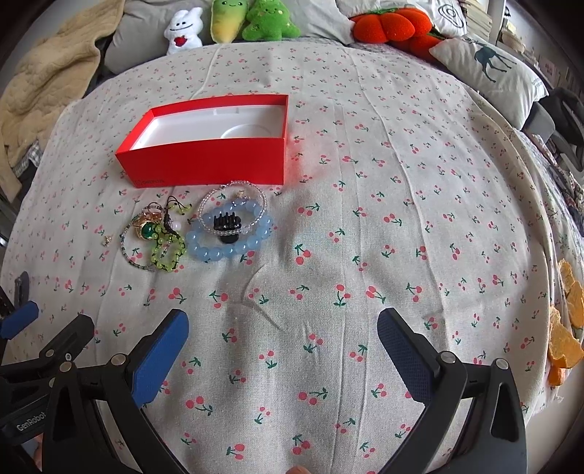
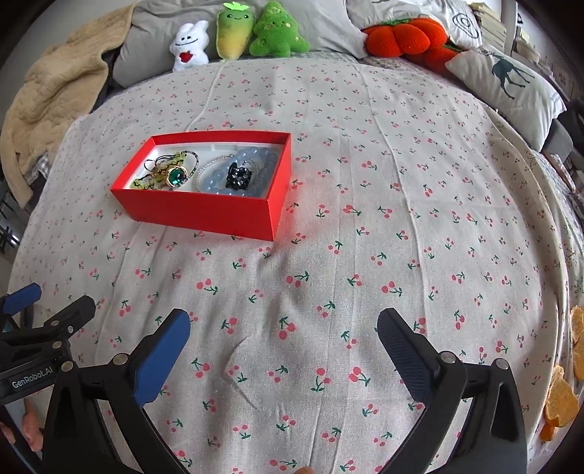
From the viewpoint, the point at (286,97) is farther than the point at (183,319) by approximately 225mm.
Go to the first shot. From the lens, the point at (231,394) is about 119mm away.
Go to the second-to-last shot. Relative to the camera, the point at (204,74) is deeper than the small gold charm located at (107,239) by 147mm.
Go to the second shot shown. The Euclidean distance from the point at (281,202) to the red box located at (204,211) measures 69mm.
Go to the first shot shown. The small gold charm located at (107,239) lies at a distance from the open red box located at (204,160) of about 137mm.
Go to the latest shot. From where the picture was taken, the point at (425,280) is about 168mm away.
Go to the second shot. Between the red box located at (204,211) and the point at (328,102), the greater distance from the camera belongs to the point at (328,102).
